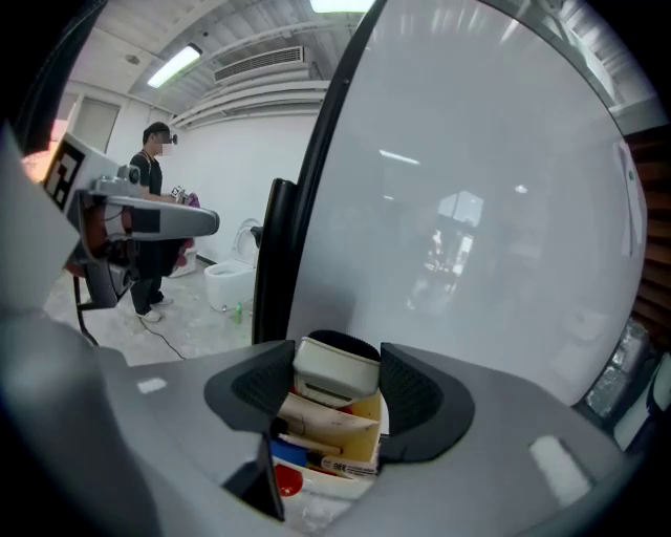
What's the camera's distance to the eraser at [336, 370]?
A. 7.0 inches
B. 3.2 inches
B. 3.2 inches
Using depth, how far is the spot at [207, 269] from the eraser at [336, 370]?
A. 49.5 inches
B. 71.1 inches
B. 71.1 inches
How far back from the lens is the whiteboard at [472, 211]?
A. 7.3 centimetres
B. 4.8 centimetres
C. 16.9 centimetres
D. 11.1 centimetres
D. 11.1 centimetres
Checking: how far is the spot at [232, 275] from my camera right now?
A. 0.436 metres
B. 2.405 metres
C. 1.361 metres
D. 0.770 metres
C. 1.361 metres
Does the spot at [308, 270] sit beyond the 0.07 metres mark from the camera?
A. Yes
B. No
A. Yes
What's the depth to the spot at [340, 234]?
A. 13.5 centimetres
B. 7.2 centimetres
A. 13.5 centimetres
